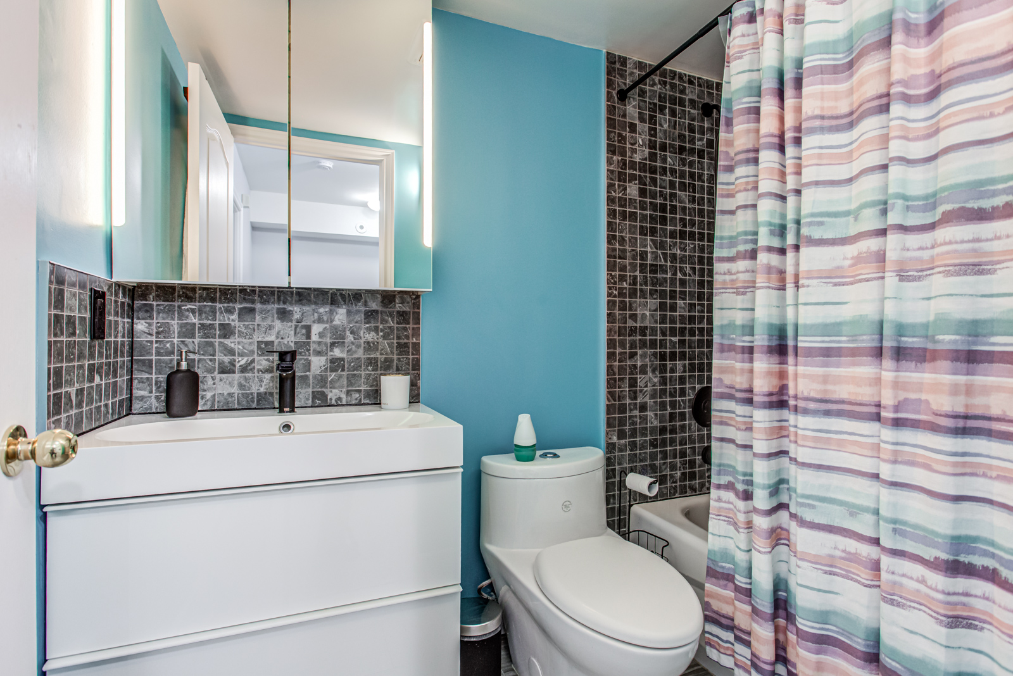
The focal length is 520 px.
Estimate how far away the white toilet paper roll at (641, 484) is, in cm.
170.9
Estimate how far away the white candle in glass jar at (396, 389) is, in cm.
160.7
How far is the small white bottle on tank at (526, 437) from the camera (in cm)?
168.7
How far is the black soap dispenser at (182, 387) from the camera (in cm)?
139.9
